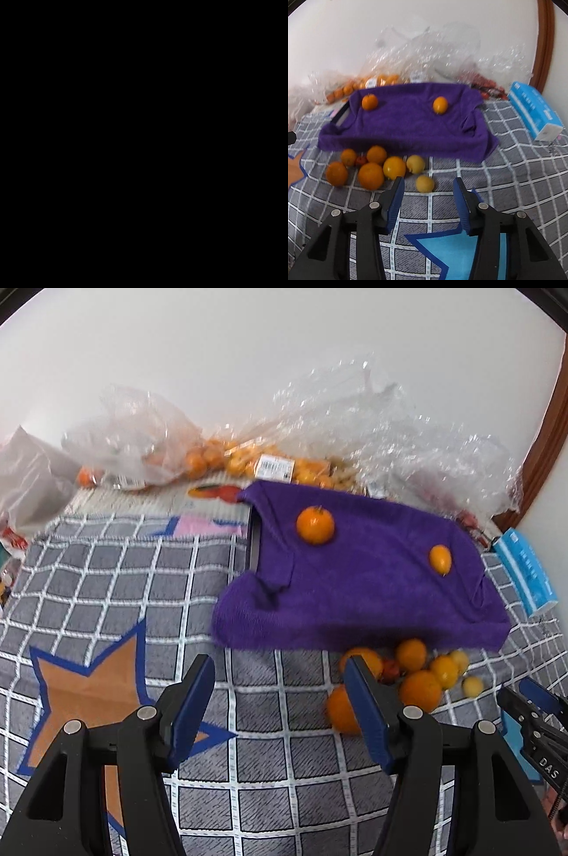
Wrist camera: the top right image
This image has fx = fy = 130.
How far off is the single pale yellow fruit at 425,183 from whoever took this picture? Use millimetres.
The single pale yellow fruit at 425,183 sits about 166 mm away.
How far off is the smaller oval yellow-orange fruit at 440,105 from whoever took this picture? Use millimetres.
The smaller oval yellow-orange fruit at 440,105 sits about 267 mm away.
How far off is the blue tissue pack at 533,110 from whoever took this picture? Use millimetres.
The blue tissue pack at 533,110 sits about 210 mm away.
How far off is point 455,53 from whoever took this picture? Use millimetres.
Point 455,53 sits about 329 mm away.
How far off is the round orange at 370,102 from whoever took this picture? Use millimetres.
The round orange at 370,102 sits about 295 mm away.
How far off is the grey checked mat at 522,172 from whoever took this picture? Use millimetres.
The grey checked mat at 522,172 sits about 167 mm away.
